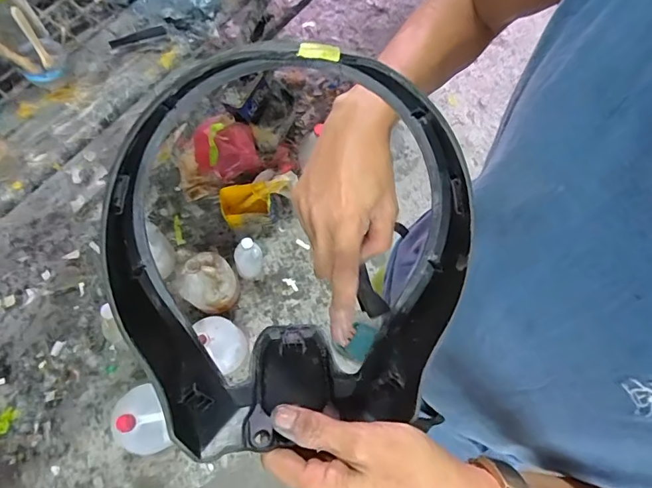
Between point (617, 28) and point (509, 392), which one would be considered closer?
point (617, 28)

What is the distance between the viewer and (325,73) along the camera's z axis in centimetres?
163.3

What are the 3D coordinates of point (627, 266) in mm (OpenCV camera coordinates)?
(153, 12, 225)

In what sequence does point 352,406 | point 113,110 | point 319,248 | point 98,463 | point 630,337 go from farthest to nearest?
point 98,463
point 113,110
point 319,248
point 352,406
point 630,337

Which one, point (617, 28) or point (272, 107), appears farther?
point (272, 107)

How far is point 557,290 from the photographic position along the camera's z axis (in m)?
0.269

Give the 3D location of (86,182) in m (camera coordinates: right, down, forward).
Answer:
(-0.817, -0.212, 1.513)

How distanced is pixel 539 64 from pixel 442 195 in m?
0.101

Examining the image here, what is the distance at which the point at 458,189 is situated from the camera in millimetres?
273

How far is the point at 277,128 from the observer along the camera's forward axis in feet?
4.990

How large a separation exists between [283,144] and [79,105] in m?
0.805

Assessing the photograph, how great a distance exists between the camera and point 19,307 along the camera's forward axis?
1.384 m

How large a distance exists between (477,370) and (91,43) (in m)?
0.880

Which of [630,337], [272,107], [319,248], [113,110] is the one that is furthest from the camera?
[272,107]

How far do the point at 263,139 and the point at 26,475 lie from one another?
3.986ft

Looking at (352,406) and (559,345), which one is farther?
(352,406)

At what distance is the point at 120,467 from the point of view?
1.244 metres

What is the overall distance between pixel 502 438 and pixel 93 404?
4.202 ft

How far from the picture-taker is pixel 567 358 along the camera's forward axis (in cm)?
26.6

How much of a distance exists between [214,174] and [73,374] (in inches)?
29.19

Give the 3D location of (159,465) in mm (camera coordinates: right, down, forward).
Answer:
(-468, 623, 1245)

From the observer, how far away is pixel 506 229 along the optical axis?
308 millimetres

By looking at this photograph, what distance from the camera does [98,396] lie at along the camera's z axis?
4.268 feet
